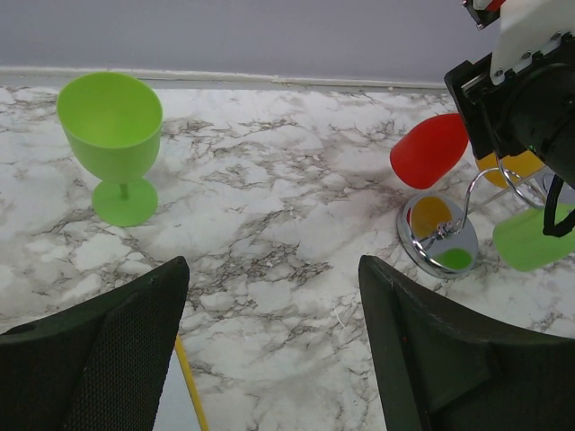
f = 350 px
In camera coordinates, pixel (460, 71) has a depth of 27.3 cm.
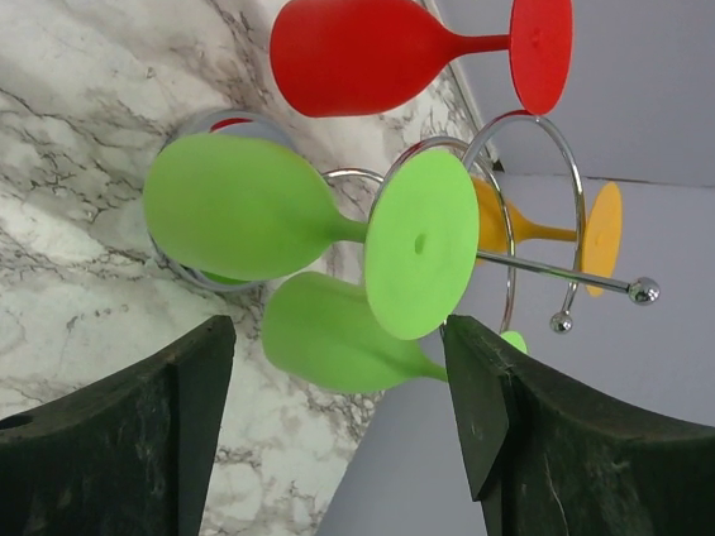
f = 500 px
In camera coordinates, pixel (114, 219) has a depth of 34.0 cm.
